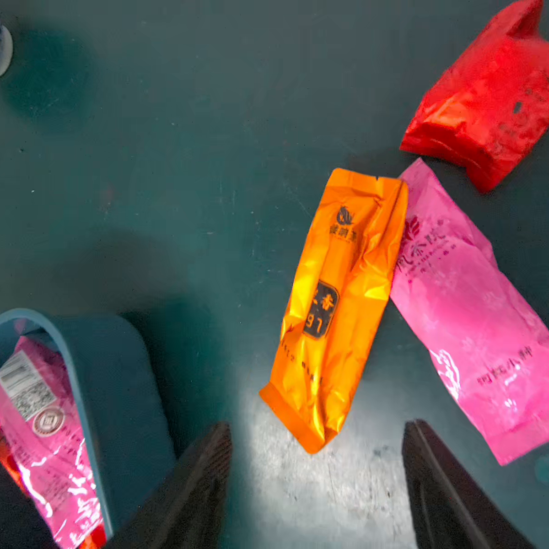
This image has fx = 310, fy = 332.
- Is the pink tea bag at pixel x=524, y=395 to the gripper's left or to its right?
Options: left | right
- right
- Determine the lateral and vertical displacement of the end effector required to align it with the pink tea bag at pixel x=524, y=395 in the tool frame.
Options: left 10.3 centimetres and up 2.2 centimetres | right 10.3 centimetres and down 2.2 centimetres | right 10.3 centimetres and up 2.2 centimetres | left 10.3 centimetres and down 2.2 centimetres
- right 10.3 centimetres and down 2.2 centimetres
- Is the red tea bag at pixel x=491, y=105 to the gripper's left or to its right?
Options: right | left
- right
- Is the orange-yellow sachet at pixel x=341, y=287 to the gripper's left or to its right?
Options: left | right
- right
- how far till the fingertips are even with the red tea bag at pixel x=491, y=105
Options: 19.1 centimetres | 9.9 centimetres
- 9.9 centimetres
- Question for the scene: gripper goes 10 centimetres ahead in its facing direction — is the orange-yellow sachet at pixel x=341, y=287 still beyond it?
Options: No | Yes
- No
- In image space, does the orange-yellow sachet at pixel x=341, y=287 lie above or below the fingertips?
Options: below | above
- above
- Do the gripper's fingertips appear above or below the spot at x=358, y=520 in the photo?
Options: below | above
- above
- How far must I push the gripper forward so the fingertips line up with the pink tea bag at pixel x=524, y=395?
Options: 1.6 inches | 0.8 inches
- 1.6 inches
